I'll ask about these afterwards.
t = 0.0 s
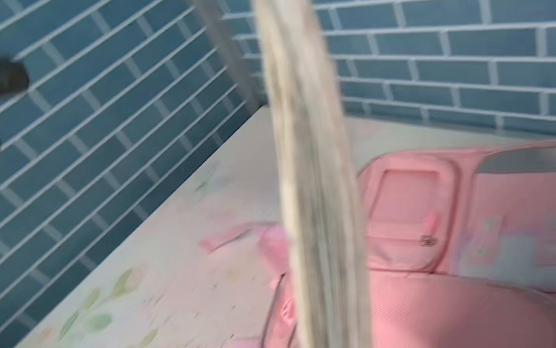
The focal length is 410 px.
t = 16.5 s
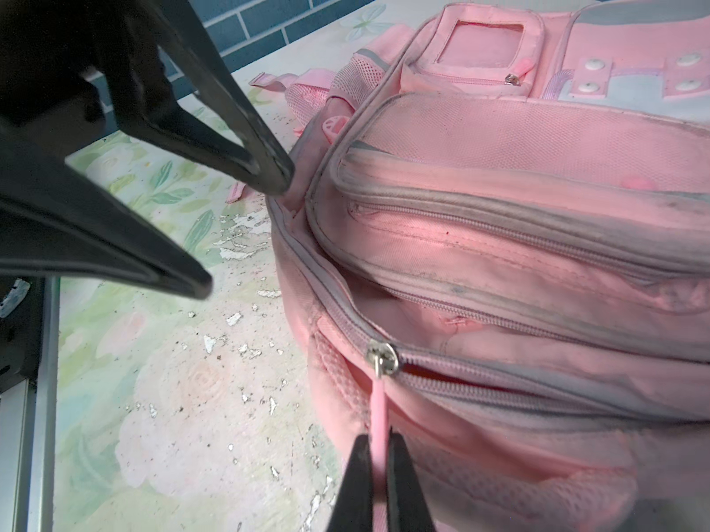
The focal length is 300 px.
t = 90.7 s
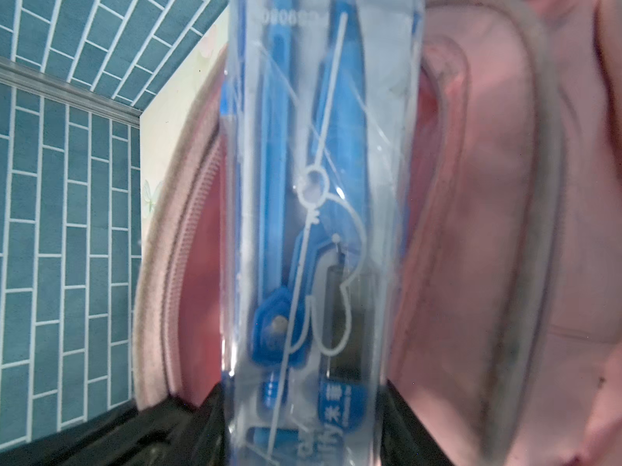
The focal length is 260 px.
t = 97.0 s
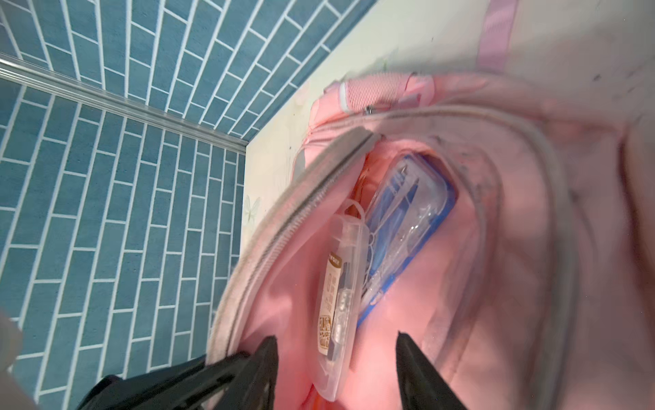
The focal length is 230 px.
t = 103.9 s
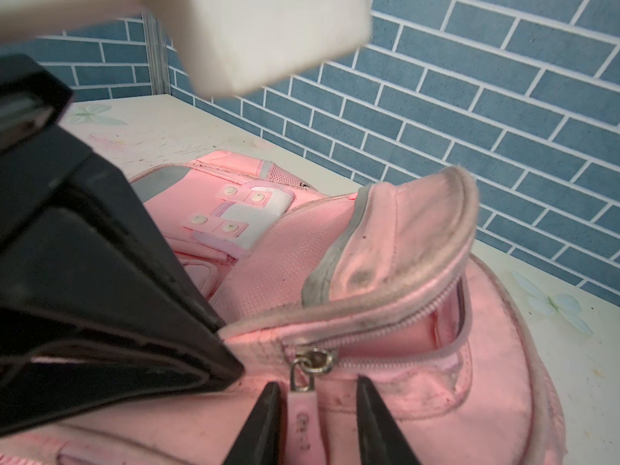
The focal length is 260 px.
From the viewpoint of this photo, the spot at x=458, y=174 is 11.4 cm away.
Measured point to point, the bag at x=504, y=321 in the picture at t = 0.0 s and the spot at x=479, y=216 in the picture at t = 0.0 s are 11.8 cm apart.
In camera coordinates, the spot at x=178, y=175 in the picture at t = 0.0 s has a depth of 90.9 cm.
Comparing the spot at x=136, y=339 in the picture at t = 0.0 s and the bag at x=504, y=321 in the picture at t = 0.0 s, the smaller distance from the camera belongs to the bag at x=504, y=321 in the picture at t = 0.0 s.
